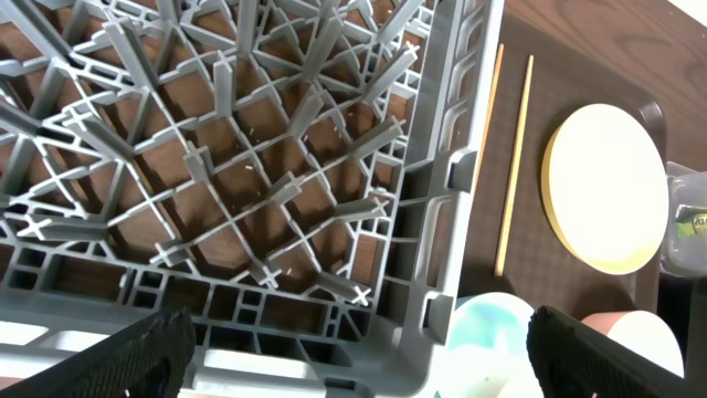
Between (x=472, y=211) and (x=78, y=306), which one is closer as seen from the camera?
(x=78, y=306)

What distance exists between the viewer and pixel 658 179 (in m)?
0.420

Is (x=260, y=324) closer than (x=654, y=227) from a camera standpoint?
Yes

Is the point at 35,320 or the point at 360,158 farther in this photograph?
the point at 360,158

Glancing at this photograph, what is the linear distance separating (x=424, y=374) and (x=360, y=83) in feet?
0.736

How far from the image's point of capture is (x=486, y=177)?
1.161ft

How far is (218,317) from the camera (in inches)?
9.85

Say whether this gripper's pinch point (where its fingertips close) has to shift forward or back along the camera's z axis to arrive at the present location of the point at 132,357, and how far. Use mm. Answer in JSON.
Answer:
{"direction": "back", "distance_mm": 19}

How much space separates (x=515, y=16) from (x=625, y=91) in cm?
17.5

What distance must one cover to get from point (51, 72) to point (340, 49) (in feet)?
0.664

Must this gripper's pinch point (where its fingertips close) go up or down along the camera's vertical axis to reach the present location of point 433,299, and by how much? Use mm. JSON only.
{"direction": "down", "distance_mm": 30}

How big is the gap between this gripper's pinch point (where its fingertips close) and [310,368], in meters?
0.135

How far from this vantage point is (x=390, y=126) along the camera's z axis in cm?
22.5

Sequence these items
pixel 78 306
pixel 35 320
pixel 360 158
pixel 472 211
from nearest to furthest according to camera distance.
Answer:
pixel 35 320, pixel 78 306, pixel 360 158, pixel 472 211

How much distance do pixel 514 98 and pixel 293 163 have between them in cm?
24.7

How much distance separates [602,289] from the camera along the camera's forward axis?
1.293ft

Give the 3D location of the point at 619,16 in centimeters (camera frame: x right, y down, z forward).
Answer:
(33.5, -23.4, 45.3)

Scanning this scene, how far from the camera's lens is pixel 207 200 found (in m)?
0.263

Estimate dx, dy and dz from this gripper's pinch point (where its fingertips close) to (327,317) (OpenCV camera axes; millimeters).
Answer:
(-21, 57, 180)

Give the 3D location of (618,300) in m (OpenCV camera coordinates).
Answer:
(0.295, 0.113, 0.400)

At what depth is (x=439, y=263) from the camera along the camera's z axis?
24.2cm

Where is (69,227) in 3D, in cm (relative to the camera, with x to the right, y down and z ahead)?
(-16.2, 1.6, 20.0)

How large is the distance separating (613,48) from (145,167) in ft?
1.755

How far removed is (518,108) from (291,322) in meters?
0.309

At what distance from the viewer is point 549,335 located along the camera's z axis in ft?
0.277

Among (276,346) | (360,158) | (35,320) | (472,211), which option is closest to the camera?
(35,320)

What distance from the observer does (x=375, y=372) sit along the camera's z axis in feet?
0.751
